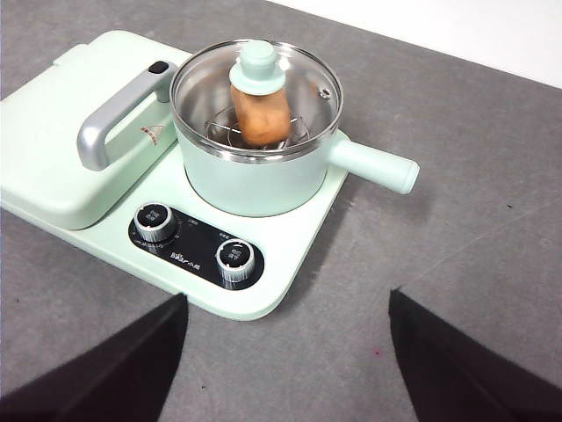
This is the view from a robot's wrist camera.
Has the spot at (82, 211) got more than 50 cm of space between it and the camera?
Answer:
nope
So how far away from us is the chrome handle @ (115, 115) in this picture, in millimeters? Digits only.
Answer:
358
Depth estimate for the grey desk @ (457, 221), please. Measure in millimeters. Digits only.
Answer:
469
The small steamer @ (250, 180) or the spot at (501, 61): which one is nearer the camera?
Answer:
small steamer @ (250, 180)
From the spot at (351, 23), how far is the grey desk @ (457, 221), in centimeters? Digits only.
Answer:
43.4
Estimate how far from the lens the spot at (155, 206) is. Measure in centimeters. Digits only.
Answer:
36.4
